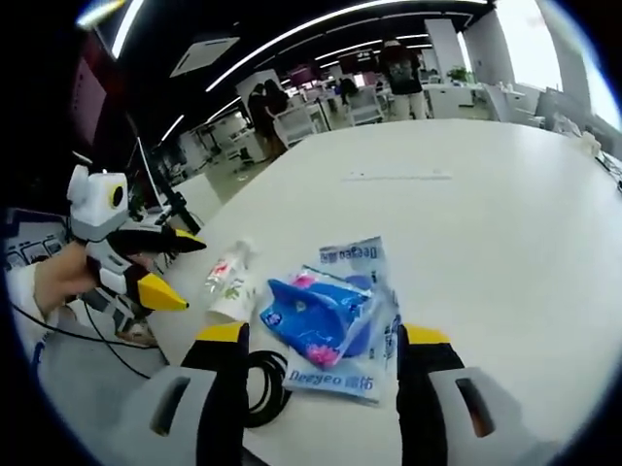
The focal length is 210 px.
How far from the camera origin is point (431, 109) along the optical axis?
2.157 meters

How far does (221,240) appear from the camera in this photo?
0.522 m

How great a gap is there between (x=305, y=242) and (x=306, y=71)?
3507 mm

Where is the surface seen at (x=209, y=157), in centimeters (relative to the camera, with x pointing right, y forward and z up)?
(-315.4, 490.4, 224.6)

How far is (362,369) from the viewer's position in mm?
181

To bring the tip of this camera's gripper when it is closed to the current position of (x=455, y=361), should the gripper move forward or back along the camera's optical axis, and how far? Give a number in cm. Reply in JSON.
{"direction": "back", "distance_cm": 7.1}

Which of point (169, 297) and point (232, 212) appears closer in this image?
point (169, 297)

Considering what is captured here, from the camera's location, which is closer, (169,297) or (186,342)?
(169,297)

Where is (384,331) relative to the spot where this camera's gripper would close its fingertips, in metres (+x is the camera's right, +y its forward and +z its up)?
(0.062, 0.083, -0.054)

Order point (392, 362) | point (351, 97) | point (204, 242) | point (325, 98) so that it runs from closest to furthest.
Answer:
point (392, 362) < point (204, 242) < point (351, 97) < point (325, 98)

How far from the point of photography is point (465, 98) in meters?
2.838

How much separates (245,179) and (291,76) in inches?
83.08

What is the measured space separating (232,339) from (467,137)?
0.804m

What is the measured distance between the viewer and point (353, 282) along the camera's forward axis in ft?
0.885

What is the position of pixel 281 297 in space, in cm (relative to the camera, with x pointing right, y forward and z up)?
(-5.2, 26.0, -8.0)

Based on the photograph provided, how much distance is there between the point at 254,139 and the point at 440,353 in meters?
4.507

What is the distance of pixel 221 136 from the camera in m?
4.685

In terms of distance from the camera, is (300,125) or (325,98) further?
(325,98)

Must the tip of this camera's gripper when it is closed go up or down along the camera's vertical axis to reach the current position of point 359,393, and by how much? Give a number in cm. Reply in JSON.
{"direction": "down", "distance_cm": 9.6}

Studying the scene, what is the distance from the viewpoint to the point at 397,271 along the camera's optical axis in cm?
27.1

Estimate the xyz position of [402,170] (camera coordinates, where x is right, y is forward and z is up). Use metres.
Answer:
(0.207, 0.469, 0.167)

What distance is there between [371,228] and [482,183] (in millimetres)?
280

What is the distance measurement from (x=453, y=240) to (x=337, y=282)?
0.189m

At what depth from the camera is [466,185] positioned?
0.347 meters

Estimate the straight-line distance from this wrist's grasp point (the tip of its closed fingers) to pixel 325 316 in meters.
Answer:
0.101

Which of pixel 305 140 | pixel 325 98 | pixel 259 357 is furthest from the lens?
pixel 325 98

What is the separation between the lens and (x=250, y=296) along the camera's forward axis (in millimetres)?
282
